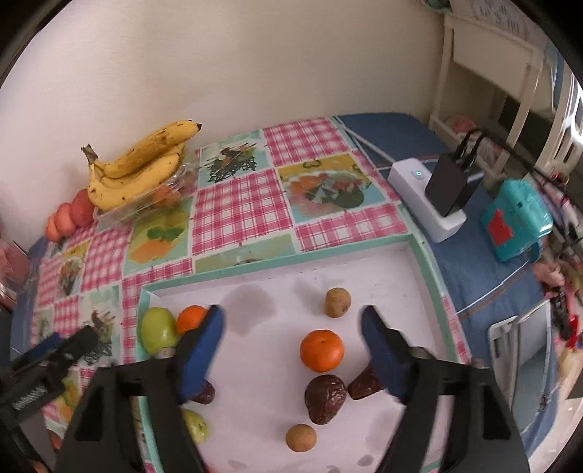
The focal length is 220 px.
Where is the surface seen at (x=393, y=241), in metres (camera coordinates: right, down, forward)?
(0.099, -0.008, 0.200)

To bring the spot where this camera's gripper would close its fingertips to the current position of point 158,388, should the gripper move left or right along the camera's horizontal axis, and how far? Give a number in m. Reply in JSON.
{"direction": "left", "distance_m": 0.043}

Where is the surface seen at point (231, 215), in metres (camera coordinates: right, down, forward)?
(-0.072, -0.042, 0.265)

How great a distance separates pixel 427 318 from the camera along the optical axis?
179mm

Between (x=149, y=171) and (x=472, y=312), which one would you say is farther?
(x=149, y=171)

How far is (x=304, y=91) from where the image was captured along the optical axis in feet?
1.073

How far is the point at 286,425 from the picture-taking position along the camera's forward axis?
151 mm

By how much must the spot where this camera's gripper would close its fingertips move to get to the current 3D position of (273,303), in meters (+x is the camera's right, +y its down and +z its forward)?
(-0.017, 0.015, 0.079)

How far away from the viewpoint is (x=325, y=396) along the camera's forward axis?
0.137 metres

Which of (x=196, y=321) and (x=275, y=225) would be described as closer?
(x=196, y=321)

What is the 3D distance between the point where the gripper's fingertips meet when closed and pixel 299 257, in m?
0.079

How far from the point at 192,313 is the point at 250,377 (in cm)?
7.7

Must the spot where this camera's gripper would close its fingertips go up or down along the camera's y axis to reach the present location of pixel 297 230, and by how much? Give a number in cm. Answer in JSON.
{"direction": "up", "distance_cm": 5.8}

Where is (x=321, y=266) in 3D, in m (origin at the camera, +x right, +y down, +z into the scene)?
(0.030, 0.016, 0.216)

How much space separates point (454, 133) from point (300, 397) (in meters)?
0.517

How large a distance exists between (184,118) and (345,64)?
306mm

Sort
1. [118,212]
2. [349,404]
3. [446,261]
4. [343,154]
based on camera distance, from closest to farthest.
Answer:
[349,404] < [446,261] < [118,212] < [343,154]

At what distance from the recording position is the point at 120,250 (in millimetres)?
269

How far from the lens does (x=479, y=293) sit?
0.182 meters

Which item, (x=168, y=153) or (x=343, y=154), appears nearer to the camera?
(x=168, y=153)

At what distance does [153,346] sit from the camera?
0.553 feet

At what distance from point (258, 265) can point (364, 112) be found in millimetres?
386

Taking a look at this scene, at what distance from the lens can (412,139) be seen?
12.73 inches

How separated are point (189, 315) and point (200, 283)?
0.140 feet

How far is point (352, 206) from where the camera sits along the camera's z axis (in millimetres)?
246

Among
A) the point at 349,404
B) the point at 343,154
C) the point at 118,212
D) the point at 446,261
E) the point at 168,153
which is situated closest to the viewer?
the point at 349,404

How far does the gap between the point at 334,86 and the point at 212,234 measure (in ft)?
1.109
